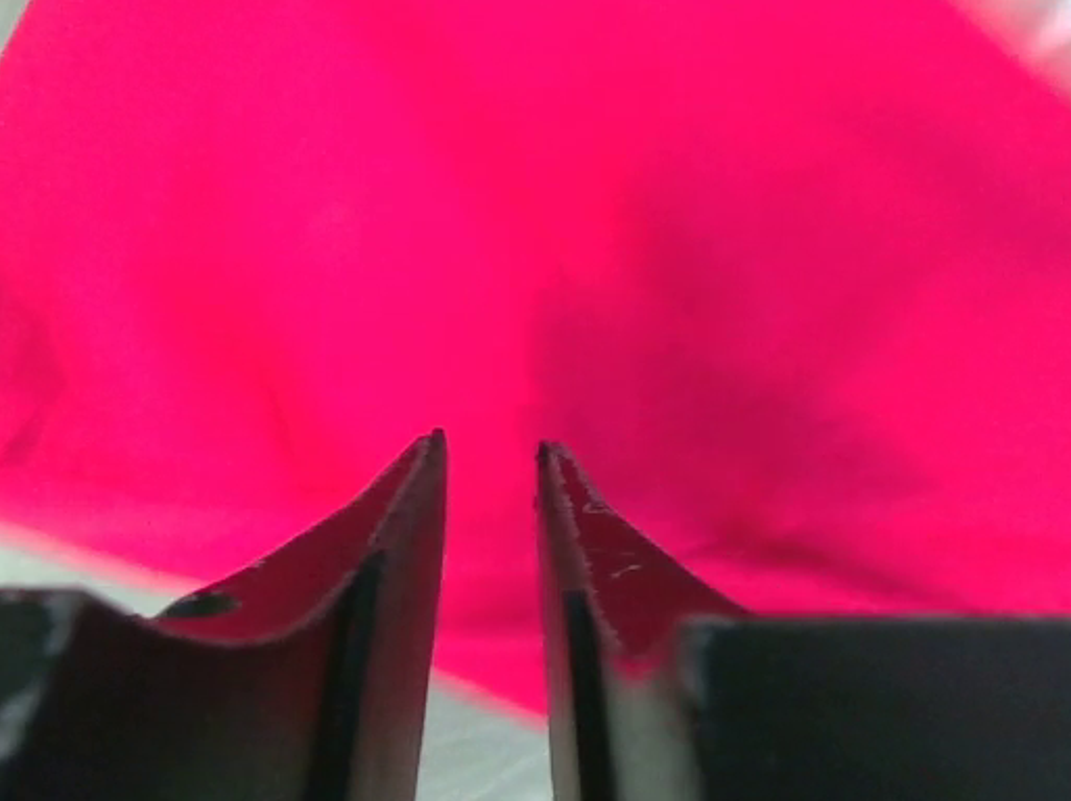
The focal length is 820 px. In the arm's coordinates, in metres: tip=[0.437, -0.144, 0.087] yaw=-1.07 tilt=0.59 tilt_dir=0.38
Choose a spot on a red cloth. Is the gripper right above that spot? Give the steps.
Red cloth: at (602, 155)
Going straight down, the gripper lands at: (482, 355)
Offset right in the image ≈ 0.028 m
Offset up in the image ≈ 0.051 m
Image right, in the arm's axes = (cos(yaw), sin(yaw)) = (cos(-1.07), sin(-1.07)) = (0.480, -0.877)
Image up, in the arm's axes = (-sin(yaw), cos(yaw)) = (0.877, 0.480)
Move = offset right × image right + offset up × image up = 0.028 × (0.480, -0.877) + 0.051 × (0.877, 0.480) = (0.058, 0.000) m
Target = tip + move = (0.437, -0.144) + (0.058, 0.000) = (0.495, -0.144) m
Distance to move = √(0.058² + 0.000²) = 0.058 m
Lined up (within 0.02 m)? 0.058 ≥ 0.02, so no
